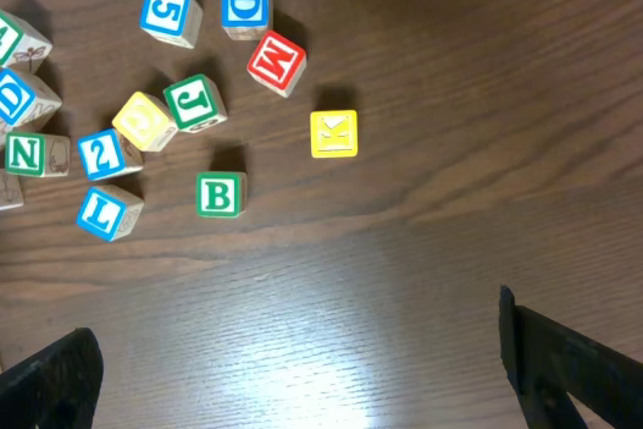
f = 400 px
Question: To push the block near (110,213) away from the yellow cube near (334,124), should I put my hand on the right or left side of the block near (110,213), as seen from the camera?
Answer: right

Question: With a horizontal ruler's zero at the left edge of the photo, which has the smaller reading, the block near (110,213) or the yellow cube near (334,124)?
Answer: the block

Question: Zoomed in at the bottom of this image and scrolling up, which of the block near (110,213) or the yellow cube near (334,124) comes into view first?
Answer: the block

